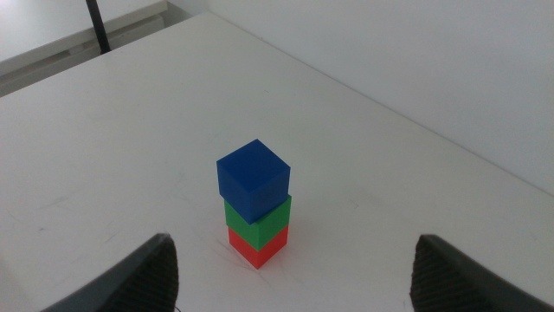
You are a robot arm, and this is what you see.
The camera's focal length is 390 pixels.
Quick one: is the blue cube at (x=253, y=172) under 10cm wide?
Yes
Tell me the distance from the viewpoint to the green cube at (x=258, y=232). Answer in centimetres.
39.8cm or so.
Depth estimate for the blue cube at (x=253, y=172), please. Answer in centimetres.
Close to 37.1cm.
